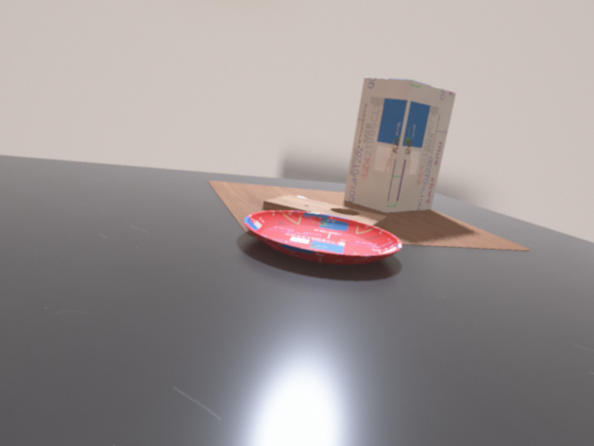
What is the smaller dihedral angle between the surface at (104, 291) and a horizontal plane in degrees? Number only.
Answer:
0
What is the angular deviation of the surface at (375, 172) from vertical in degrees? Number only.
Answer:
0
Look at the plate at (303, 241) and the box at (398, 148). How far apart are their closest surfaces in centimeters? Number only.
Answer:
18.8
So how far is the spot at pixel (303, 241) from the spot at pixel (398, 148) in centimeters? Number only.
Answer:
30.8
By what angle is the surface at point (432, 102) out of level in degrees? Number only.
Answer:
90
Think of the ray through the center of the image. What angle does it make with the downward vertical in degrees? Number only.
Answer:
77
